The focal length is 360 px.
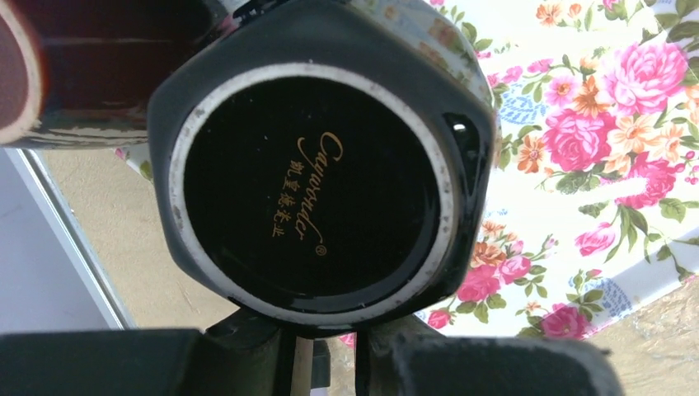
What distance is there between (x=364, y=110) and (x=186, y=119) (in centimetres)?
3.6

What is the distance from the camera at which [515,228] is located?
177 millimetres

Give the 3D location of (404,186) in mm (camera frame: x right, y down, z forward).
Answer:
(10, -3, 75)

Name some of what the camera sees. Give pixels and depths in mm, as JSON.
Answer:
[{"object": "dark red mug", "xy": [74, 66], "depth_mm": 86}, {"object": "floral tray", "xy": [593, 165], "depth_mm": 162}, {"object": "upside-down black mug", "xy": [309, 181], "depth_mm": 80}]

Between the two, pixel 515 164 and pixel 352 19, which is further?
pixel 515 164

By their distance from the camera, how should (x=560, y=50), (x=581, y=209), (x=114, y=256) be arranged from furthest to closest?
(x=114, y=256)
(x=581, y=209)
(x=560, y=50)

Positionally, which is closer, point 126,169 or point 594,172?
point 594,172

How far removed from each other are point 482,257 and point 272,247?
0.437 ft

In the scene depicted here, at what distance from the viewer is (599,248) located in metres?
0.177

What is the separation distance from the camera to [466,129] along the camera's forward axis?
6.9 centimetres

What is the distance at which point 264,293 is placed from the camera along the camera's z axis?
8.2cm

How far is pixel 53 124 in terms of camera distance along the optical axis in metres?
0.089

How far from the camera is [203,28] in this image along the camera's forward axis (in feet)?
0.435

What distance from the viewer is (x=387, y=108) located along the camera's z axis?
0.067 metres

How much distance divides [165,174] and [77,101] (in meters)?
0.039

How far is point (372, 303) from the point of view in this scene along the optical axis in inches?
3.13

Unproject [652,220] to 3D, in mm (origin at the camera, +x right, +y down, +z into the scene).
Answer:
(144, 10, 170)

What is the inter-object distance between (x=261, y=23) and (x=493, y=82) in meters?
0.116
